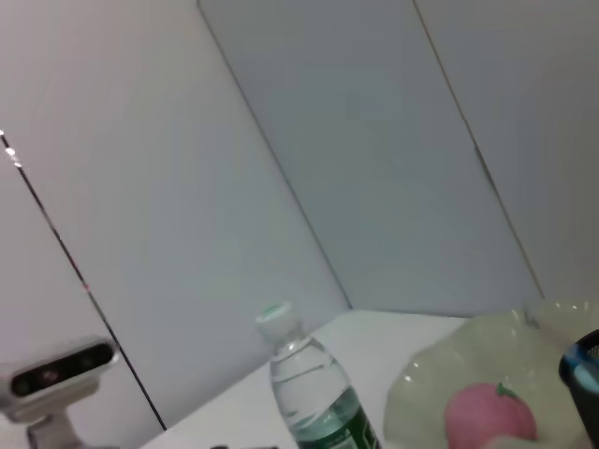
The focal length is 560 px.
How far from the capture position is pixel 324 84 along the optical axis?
0.73 metres

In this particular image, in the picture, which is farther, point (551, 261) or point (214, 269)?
point (214, 269)

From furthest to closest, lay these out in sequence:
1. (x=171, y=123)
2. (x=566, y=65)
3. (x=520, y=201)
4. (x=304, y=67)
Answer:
1. (x=171, y=123)
2. (x=304, y=67)
3. (x=520, y=201)
4. (x=566, y=65)

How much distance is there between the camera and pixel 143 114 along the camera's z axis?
2.809 feet

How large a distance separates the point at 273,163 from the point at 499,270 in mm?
425

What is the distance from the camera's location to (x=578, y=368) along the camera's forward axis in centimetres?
31.1

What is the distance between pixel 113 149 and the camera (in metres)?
0.84

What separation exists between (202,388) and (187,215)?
0.27 meters

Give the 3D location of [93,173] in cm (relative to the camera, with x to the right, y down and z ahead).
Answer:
(-30.9, -7.6, 83.1)

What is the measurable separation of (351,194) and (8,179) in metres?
0.47

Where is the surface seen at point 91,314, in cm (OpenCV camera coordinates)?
(-31.1, 12.9, 82.9)

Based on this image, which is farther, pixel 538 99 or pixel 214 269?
pixel 214 269

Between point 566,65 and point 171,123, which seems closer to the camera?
point 566,65

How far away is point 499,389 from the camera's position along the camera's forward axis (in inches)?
16.86

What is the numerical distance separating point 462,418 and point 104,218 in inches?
23.80

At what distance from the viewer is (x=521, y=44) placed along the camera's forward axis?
1.588 feet

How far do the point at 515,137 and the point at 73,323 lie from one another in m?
0.64

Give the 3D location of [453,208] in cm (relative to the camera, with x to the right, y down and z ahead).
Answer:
(16.7, -2.0, 64.3)

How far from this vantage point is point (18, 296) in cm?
78.8

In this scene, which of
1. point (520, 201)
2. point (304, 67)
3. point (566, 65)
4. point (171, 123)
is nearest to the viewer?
point (566, 65)

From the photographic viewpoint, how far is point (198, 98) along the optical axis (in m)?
0.89

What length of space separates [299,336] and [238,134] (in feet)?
1.77

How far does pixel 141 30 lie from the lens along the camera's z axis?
858mm
